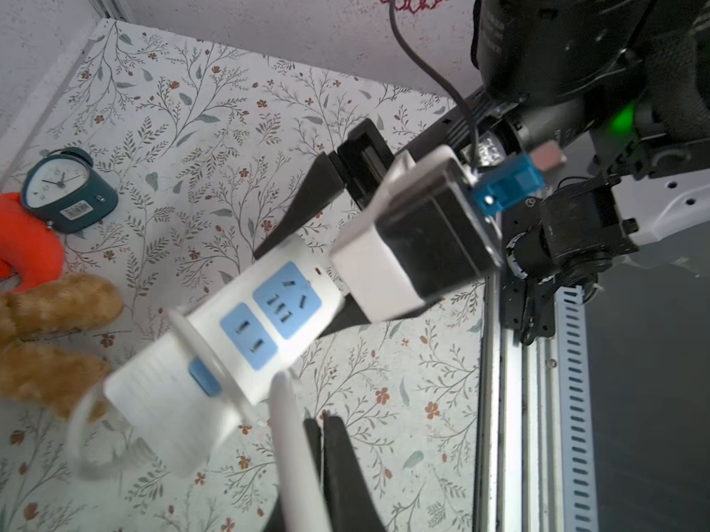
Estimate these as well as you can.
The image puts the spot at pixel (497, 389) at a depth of 40.2 centimeters.
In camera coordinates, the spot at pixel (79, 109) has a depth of 42.9 centimeters.
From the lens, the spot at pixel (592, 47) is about 13.0 centimeters away.
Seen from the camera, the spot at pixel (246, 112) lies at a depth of 46.3 centimeters.
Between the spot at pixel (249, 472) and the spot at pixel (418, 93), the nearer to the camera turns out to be the spot at pixel (249, 472).
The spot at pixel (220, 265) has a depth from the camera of 39.2 centimeters.
